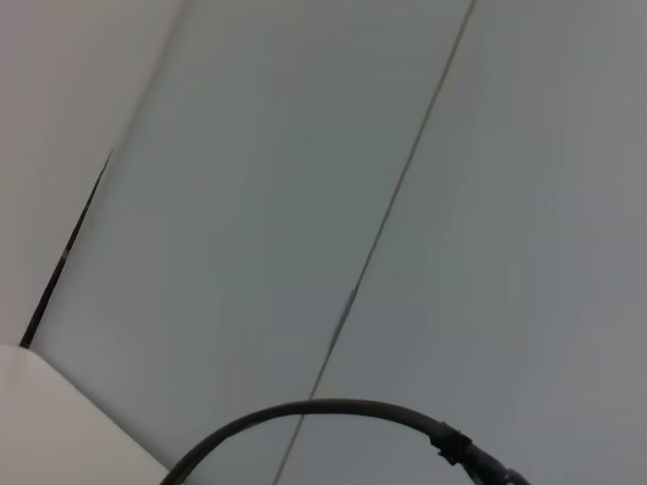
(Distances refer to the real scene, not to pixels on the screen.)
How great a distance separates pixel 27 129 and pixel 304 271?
0.34 m

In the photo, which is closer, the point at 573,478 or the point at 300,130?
the point at 573,478

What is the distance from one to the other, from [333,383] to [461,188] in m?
0.18

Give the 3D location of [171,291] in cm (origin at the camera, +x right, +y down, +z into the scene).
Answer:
(-14.4, 4.7, 71.0)

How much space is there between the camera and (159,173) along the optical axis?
0.77m

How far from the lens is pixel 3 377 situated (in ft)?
2.29

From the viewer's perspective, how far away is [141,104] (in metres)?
0.83

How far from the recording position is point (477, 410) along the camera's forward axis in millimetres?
487

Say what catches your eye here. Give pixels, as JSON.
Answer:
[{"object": "thin dark cable", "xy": [324, 406]}]

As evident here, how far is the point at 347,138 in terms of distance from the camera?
24.41 inches

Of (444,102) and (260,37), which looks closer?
(444,102)

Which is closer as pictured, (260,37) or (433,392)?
(433,392)

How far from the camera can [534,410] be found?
0.46m

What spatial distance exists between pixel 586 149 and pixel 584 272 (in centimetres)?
8.4

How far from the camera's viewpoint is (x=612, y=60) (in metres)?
0.49

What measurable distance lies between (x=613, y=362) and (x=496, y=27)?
26.6 cm

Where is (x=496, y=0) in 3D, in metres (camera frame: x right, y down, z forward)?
(0.133, -0.186, 0.562)

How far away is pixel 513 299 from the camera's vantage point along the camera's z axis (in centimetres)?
49.1
